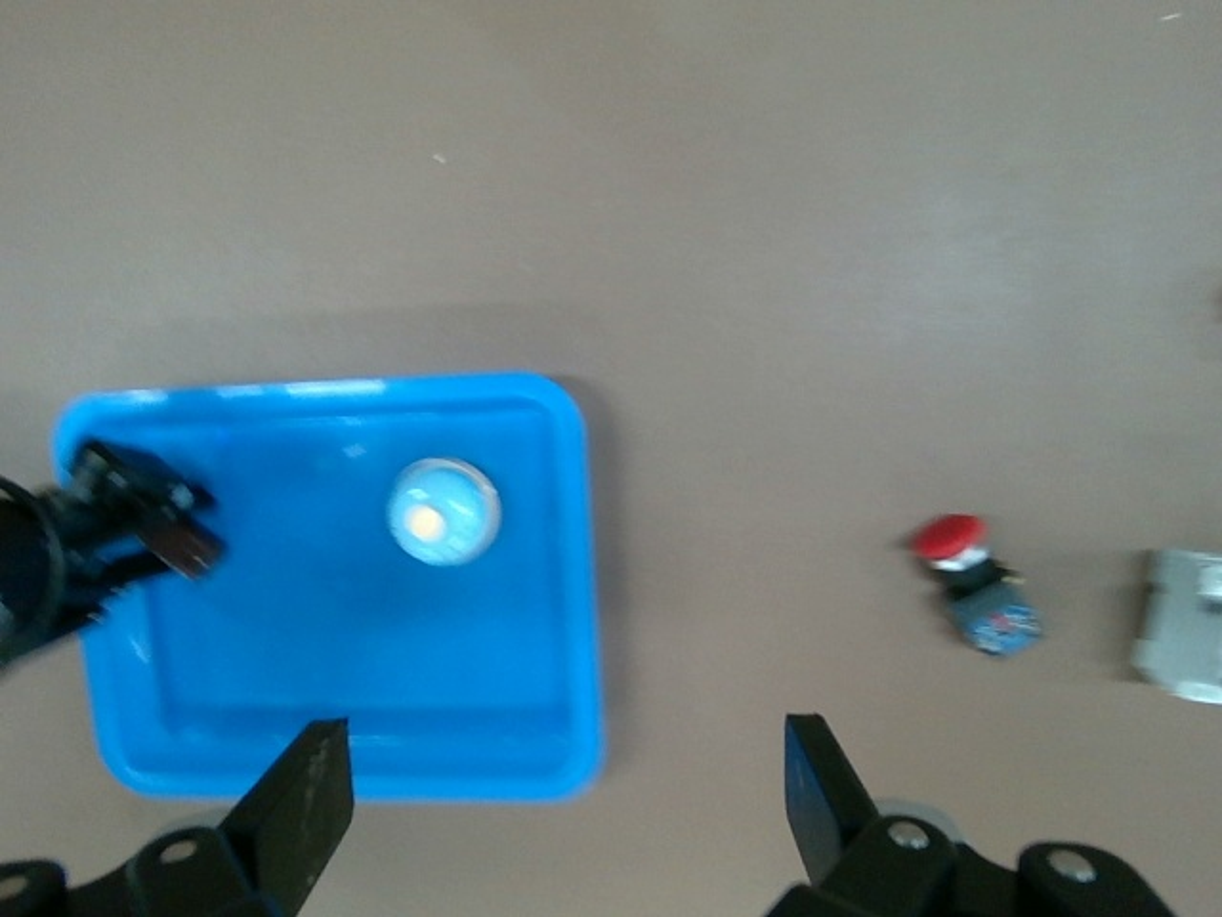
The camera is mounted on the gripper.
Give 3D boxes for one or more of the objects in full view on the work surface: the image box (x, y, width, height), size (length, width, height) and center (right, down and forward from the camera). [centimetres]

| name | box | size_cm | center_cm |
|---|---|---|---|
| small bottle with red cap | [913, 514, 130, 141] | [8.1, 4.0, 3.1] | [20.8, 7.1, 42.3] |

